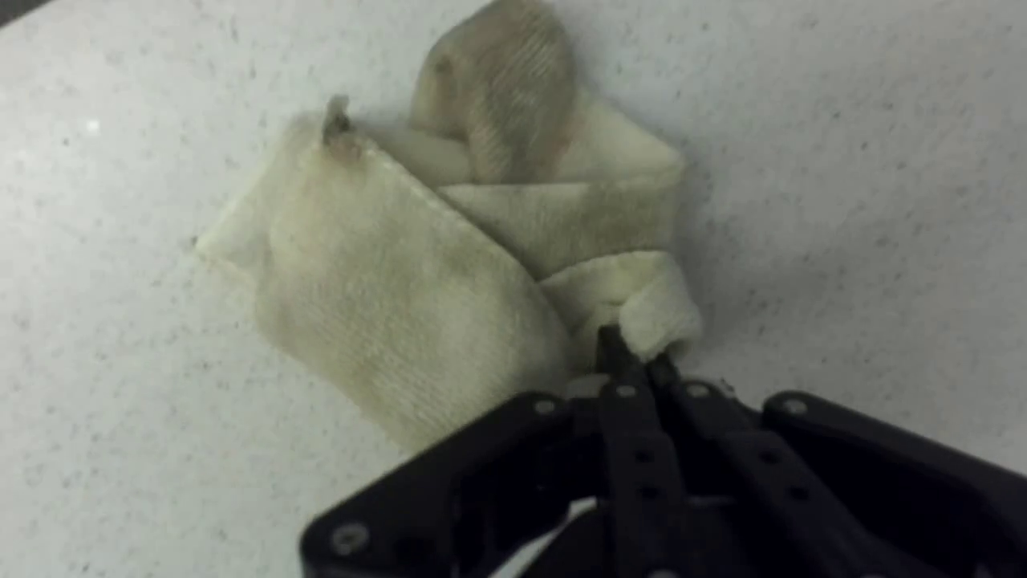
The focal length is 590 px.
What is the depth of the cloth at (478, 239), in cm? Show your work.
True size ≈ 13.9 cm
Endpoints: (286, 352), (655, 137)
Apparent size = sqrt((655 - 286)^2 + (352 - 137)^2) = 427 px
Depth = focal length * true size / apparent size = 590 * 13.9 / 427 = 19.2 cm
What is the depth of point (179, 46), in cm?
18.5
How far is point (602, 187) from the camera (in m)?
0.182
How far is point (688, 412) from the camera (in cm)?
12.0
